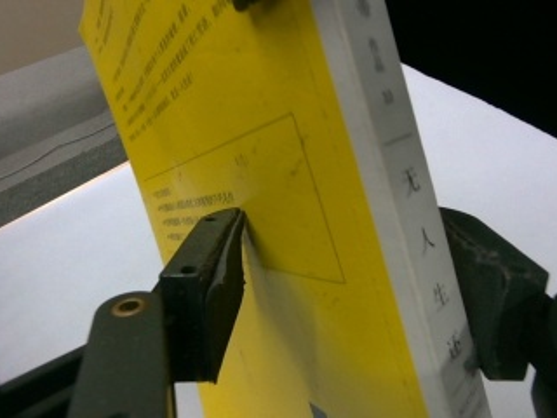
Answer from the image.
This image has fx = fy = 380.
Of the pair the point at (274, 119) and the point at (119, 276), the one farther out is the point at (119, 276).
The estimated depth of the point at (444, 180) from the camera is 30 centimeters.
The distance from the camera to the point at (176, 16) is 10 centimeters.
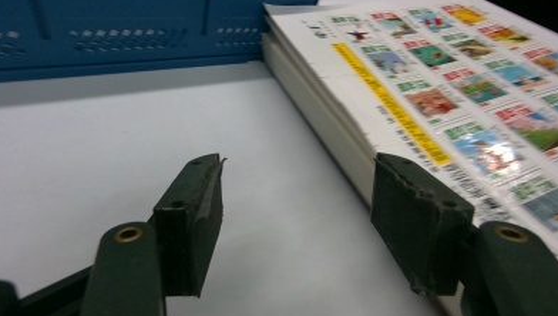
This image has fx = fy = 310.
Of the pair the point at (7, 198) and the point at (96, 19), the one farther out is the point at (96, 19).
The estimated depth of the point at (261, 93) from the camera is 20 centimeters.
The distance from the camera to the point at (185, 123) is 17 centimeters.
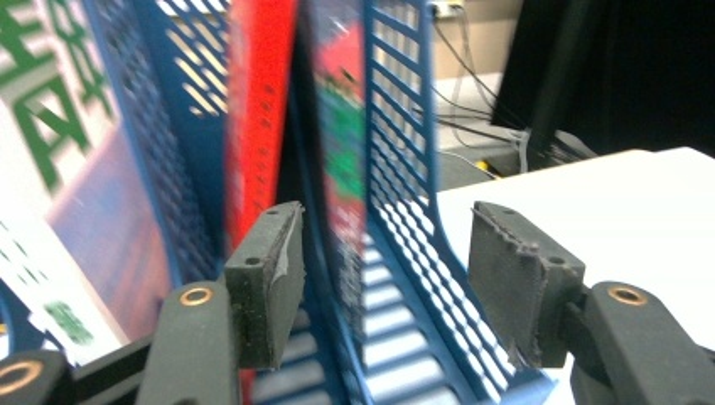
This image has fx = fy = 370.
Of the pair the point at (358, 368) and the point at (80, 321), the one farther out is the point at (358, 368).
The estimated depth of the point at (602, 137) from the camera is 133 centimeters.
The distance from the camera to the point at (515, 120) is 153 centimeters.
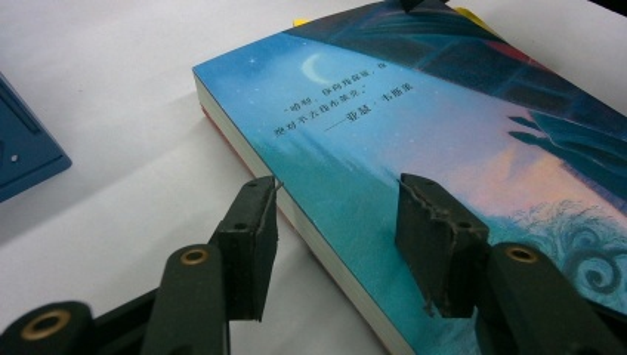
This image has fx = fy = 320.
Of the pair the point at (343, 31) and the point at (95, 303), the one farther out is the point at (343, 31).
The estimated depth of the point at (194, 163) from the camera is 16 centimeters.
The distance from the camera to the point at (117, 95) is 18 centimeters.
